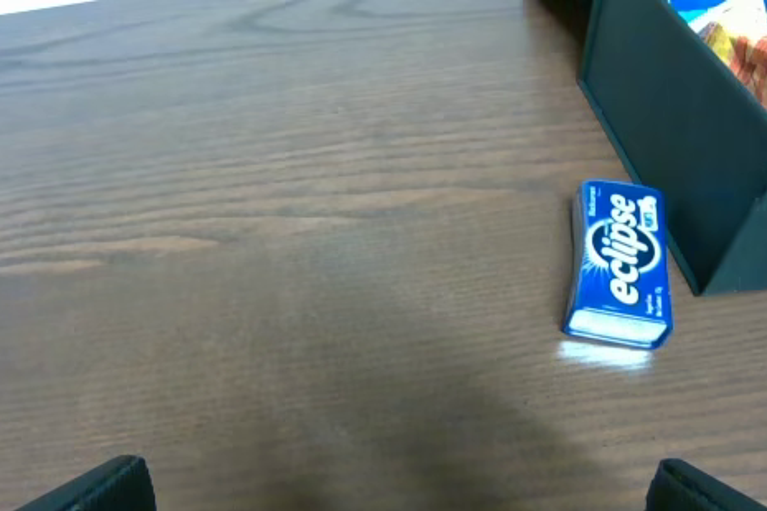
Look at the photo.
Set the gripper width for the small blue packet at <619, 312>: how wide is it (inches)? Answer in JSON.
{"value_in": 1.5}

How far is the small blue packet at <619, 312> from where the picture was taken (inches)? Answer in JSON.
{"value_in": 8.3}

